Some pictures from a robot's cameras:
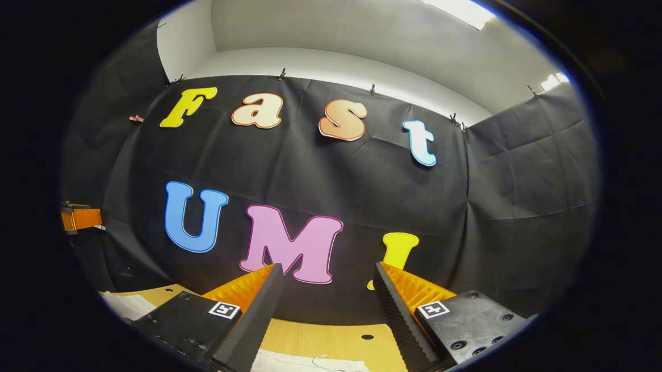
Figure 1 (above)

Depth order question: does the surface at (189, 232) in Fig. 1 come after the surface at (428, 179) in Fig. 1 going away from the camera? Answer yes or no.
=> no
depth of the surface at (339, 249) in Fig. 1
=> 66.9 cm
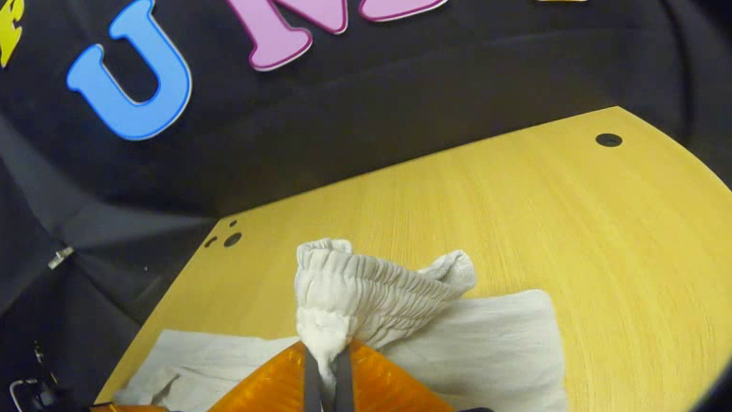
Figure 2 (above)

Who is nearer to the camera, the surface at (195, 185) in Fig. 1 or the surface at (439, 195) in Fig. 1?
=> the surface at (195, 185) in Fig. 1
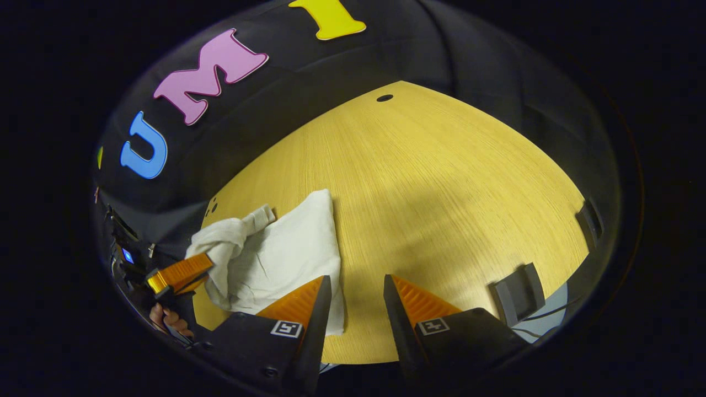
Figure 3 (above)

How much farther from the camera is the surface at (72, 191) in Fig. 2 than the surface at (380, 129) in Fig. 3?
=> 11.2 cm
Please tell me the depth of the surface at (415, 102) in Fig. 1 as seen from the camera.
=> 119.0 cm
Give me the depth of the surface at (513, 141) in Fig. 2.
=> 55.1 cm
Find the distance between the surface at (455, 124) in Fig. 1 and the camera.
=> 100.7 cm
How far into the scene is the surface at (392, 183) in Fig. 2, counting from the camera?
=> 59.5 cm
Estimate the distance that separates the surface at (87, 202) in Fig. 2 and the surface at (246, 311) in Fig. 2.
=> 55.3 cm
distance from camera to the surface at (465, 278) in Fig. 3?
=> 15.1 cm
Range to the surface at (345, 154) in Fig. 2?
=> 59.7 cm
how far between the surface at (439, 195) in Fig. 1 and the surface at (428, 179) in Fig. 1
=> 11.0 cm
